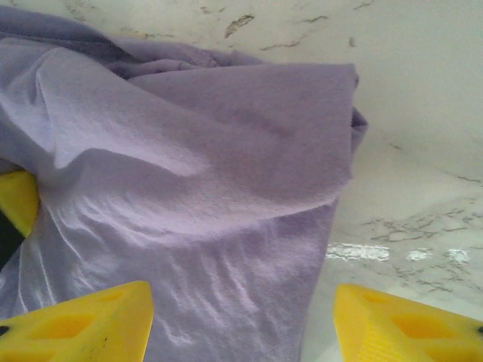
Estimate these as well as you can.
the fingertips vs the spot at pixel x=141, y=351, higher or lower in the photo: higher
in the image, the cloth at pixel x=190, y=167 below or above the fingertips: above
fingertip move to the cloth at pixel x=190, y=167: left by 0.02 meters, then up by 0.03 meters, then forward by 0.04 meters
